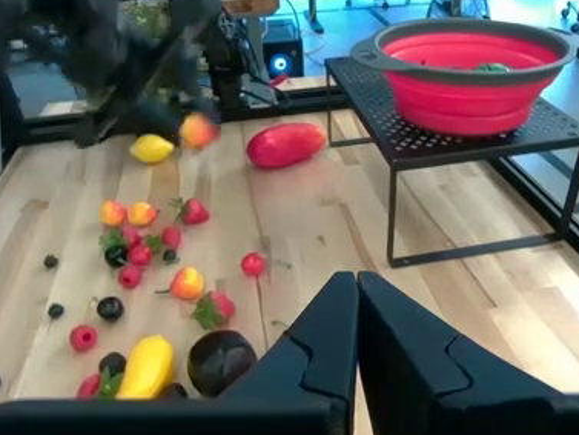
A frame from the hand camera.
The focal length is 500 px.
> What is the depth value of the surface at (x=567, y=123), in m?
~0.502 m.
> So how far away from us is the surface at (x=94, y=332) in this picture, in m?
~0.482 m.
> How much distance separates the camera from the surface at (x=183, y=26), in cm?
~41.9 cm.
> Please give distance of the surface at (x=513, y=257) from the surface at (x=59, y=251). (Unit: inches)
~20.8 in.
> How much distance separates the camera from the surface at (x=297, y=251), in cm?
~57.9 cm.
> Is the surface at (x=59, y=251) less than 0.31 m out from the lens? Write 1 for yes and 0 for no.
0
